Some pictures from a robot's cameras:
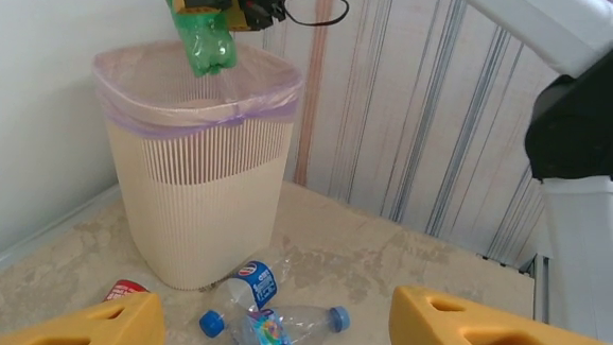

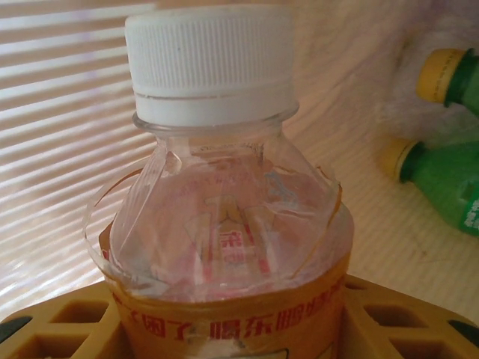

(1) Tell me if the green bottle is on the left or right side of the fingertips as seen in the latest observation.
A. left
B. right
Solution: B
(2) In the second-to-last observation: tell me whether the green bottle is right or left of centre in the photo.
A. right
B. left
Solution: B
